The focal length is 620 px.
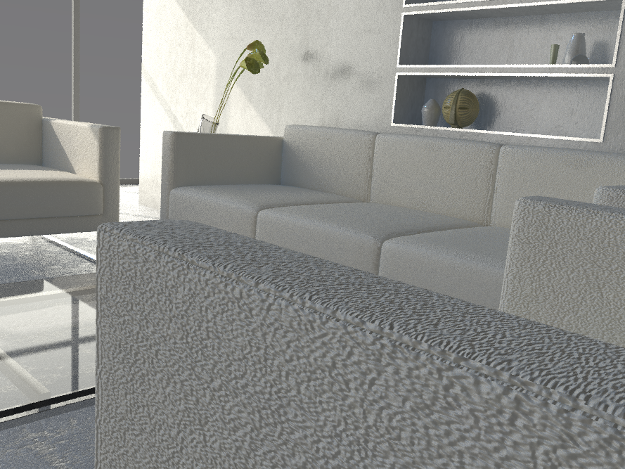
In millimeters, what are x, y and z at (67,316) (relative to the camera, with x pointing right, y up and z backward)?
(-573, -191, -1464)

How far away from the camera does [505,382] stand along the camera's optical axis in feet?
0.81

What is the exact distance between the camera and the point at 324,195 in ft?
8.50

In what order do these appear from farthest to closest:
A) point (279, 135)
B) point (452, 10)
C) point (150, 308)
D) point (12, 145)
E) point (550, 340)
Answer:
point (279, 135) > point (12, 145) > point (452, 10) > point (150, 308) > point (550, 340)

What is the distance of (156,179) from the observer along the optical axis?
425 centimetres

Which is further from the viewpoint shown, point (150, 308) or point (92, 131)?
point (92, 131)

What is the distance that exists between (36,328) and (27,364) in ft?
0.66

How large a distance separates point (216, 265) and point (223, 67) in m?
3.43

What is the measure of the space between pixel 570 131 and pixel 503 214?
0.54 meters

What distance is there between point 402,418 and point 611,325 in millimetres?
681

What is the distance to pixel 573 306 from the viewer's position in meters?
0.89

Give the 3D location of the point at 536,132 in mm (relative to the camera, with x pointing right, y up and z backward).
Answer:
(915, 415, -2537)

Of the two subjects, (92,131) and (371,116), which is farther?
(371,116)

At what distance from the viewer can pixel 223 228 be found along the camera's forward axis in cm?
233

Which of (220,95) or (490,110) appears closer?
(490,110)

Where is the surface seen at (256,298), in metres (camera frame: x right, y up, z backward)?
(-0.03, -0.04, -0.35)

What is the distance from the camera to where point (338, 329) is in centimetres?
31

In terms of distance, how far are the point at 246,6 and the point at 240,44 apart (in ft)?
0.67

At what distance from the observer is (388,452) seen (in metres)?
0.29

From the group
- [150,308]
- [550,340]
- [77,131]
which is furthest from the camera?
[77,131]

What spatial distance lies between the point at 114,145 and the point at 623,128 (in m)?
1.95

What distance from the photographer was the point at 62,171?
277cm

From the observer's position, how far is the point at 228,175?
279cm
